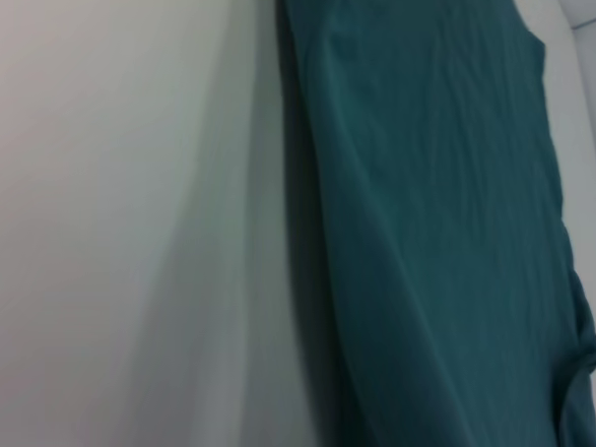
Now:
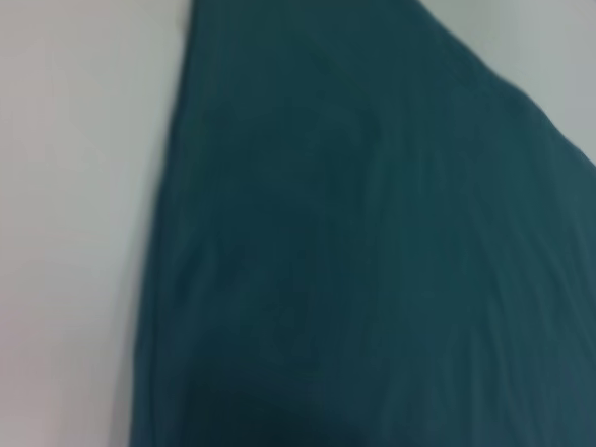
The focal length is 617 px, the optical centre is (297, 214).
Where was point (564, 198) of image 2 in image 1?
[502, 68]
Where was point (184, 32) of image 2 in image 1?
out of view
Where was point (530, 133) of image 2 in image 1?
[485, 7]
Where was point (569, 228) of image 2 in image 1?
[504, 90]
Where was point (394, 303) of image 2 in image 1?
[403, 72]
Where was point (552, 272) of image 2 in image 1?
[493, 114]
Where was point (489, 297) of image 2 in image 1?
[457, 106]
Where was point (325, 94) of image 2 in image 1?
out of view
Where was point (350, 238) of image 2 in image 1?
[378, 9]
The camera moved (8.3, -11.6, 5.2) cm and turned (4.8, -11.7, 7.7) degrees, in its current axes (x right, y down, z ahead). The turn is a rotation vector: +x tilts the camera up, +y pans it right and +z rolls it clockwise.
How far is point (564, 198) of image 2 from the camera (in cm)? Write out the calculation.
In image 1: (502, 68)
Lens distortion: small
Corrected for the turn = (502, 68) rotated by (-4.8, 11.7, -7.7) degrees = (628, 74)
Shift in y = 74 - 198 = -124 px
Pixels from centre = 74 - 214 = -140 px
Depth = (focal length * move down - pixels from centre * move ahead) / shift = (617 * (-11.6) - (-140) * 5.2) / (-124) = (-7157.2 - (-728)) / (-124) = -6429.2 / (-124) = 51.8 cm
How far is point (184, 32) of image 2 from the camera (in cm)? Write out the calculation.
In image 1: out of view, so can't triangulate
Depth: about 30.2 cm
